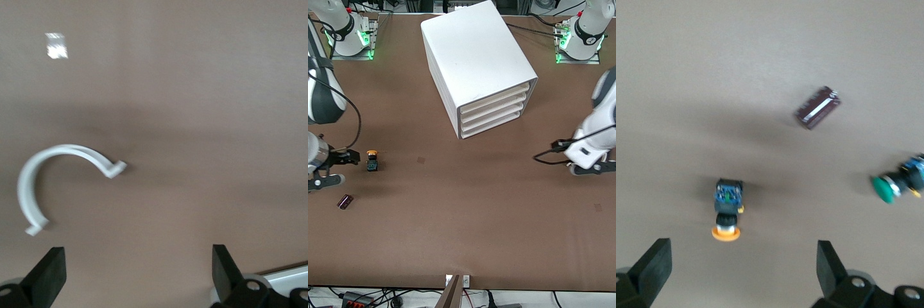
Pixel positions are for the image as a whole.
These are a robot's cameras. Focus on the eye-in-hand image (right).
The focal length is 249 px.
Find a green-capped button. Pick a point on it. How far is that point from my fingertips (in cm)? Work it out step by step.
Where the fingertips would meet: at (746, 245), depth ≈ 16.4 cm
Green-capped button: at (905, 178), depth ≈ 31.8 cm
Ahead = object depth − fingertip depth = 31.8 − 16.4 = 15.4 cm
Right of the fingertips ≈ 19.5 cm
Down from the fingertips ≈ -3.0 cm
Distance = √(ahead² + right² + down²) = √(15.4² + 19.5² + (-3.0)²) = 25.0 cm
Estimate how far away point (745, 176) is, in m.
0.35
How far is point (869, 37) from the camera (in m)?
0.30
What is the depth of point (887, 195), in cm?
31.8
